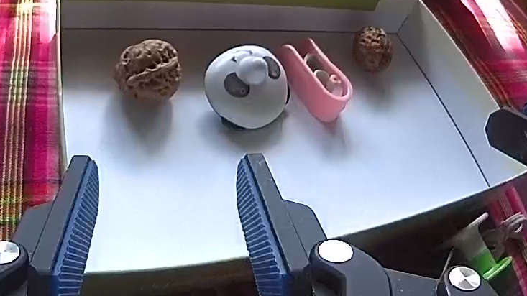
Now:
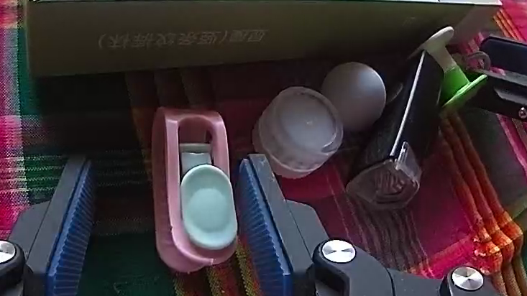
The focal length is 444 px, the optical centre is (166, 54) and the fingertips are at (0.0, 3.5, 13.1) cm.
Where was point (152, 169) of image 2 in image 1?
out of view
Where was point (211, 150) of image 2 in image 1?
out of view
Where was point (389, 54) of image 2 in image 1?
[419, 239]
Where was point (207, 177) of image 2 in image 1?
out of view
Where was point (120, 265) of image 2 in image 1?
out of view
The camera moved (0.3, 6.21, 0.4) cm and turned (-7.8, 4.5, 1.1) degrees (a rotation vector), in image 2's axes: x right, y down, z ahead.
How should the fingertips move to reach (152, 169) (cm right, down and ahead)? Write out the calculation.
Same point in image 1: out of view, so can't triangulate
Depth by eye ≈ 13.4 cm
Right of the camera = (x − centre x) × depth / focal length = (152 − 166) × 13.4 / 444 = -0.4 cm
Down from the camera = (y − centre y) × depth / focal length = (169 − 54) × 13.4 / 444 = 3.5 cm
From the fingertips = (right, down, depth) − fingertips = (-0.4, 3.5, 13.4) − (0.0, 3.5, 13.1) = (-0.4, 0.0, 0.3) cm
Between the fingers? yes
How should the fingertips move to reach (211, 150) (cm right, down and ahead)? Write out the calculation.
Same point in image 1: out of view, so can't triangulate
Depth by eye ≈ 12.5 cm
Right of the camera = (x − centre x) × depth / focal length = (211 − 166) × 12.5 / 444 = 1.3 cm
Down from the camera = (y − centre y) × depth / focal length = (150 − 54) × 12.5 / 444 = 2.7 cm
From the fingertips = (right, down, depth) − fingertips = (1.3, 2.7, 12.5) − (0.0, 3.5, 13.1) = (1.3, -0.8, -0.6) cm
Between the fingers? yes
